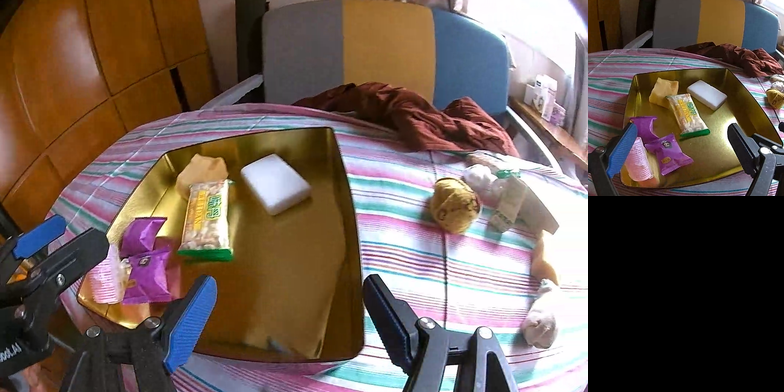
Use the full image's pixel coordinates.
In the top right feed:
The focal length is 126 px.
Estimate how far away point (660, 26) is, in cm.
95.2
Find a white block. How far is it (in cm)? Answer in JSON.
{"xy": [707, 97], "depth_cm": 30.9}
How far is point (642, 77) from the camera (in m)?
0.33
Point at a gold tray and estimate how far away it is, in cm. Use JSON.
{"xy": [750, 97], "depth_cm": 27.0}
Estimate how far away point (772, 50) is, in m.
0.90
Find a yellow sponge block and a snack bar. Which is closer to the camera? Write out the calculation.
Yellow sponge block: at (663, 95), depth ≈ 29.5 cm
Snack bar: at (687, 116), depth ≈ 24.8 cm
Comparison: 24.8 < 29.5
Closer: snack bar
